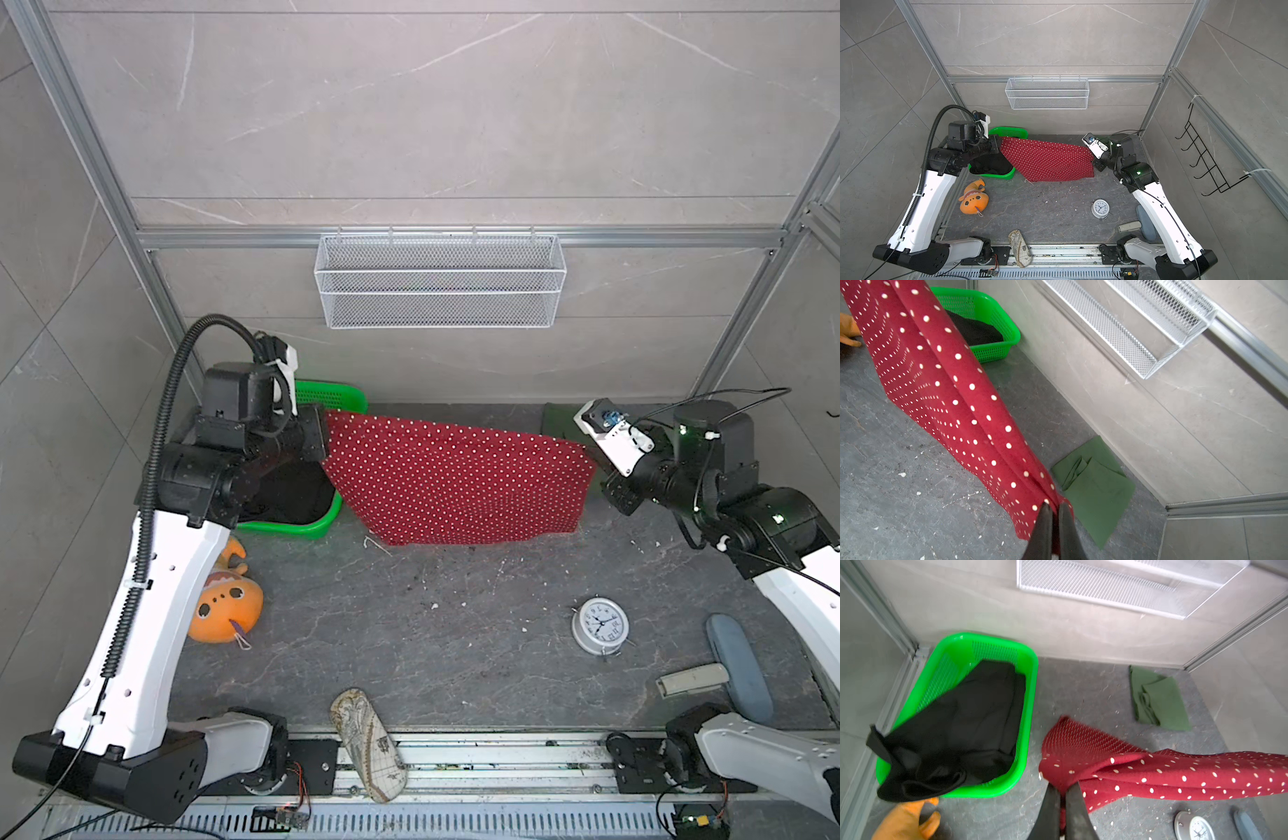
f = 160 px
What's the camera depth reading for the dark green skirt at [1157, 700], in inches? roughly 24.6 inches
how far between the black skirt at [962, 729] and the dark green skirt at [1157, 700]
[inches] roughly 26.8 inches
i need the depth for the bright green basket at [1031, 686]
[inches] roughly 17.1 inches
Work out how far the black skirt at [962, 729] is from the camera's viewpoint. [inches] roughly 16.0 inches
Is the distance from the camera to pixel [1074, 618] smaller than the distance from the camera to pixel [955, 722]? no
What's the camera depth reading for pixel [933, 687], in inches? roughly 15.8 inches
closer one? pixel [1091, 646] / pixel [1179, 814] pixel [1179, 814]
